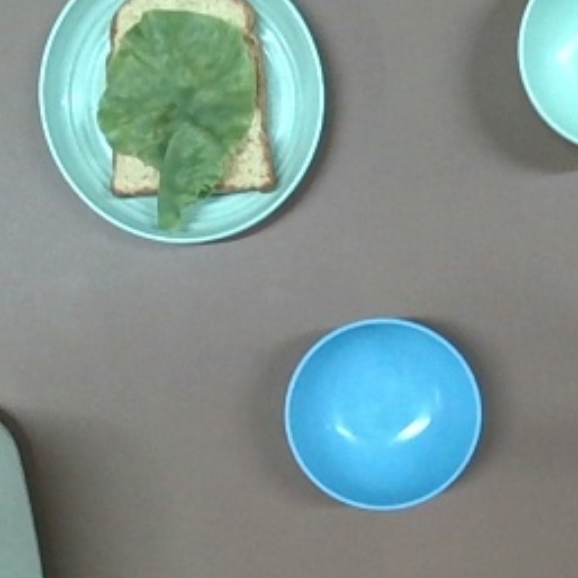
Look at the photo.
The distance from the camera to the blue bowl at pixel (x=385, y=403) is 64.4 centimeters.
The blue bowl at pixel (x=385, y=403) is approximately 13.8 centimeters in width.
